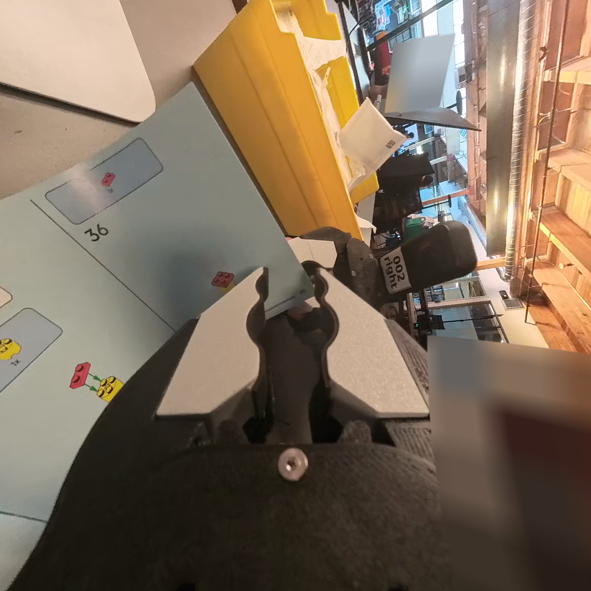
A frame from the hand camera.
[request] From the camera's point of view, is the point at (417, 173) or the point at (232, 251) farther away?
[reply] the point at (417, 173)
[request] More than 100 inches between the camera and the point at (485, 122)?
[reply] yes
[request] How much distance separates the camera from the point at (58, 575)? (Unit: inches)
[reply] 1.5 inches
